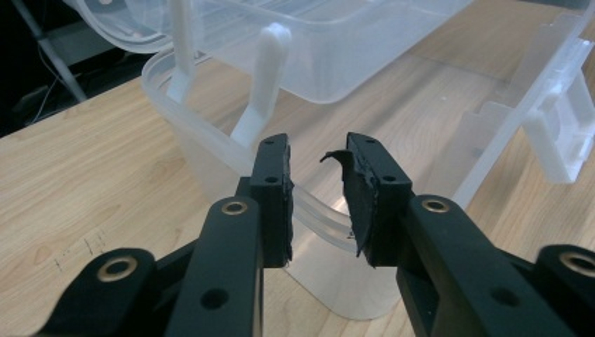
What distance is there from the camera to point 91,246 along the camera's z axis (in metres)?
0.218

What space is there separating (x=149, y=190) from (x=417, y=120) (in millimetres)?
250

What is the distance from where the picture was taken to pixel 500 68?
1.154 feet

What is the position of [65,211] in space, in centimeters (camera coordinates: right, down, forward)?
(-18.6, 3.4, 24.2)

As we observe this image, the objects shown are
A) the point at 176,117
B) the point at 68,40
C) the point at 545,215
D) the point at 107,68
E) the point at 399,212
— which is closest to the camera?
the point at 399,212

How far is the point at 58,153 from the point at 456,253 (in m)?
0.352

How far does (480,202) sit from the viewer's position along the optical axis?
0.225m

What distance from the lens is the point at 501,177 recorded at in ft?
0.785

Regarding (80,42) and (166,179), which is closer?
(166,179)

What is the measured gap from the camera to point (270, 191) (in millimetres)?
83

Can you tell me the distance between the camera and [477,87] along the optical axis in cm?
32.5

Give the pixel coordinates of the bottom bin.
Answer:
(317, 212)

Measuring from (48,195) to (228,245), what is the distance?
27.3 centimetres

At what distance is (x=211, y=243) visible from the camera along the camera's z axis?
0.211 feet

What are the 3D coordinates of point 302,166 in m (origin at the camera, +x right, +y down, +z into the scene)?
(0.004, -0.002, 0.259)

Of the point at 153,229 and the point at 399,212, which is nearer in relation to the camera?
the point at 399,212

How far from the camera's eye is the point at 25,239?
0.225m

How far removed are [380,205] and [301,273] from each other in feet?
0.413
